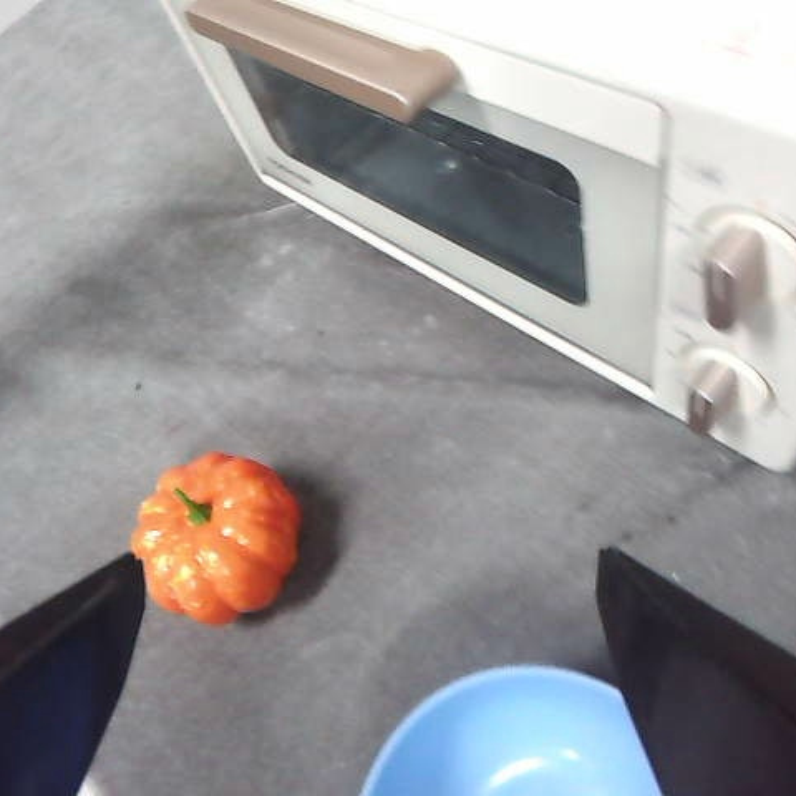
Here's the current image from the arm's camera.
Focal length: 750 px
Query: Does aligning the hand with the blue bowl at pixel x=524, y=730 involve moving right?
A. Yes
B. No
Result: A
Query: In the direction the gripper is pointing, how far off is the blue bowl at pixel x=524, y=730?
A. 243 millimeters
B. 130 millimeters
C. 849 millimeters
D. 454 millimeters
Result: B
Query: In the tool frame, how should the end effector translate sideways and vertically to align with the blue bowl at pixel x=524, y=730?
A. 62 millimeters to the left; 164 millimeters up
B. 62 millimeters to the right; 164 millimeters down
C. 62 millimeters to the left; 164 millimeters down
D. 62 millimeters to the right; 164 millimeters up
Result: B
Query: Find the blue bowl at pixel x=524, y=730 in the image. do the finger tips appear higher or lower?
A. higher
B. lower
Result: A
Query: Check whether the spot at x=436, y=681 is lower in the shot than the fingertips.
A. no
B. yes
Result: B
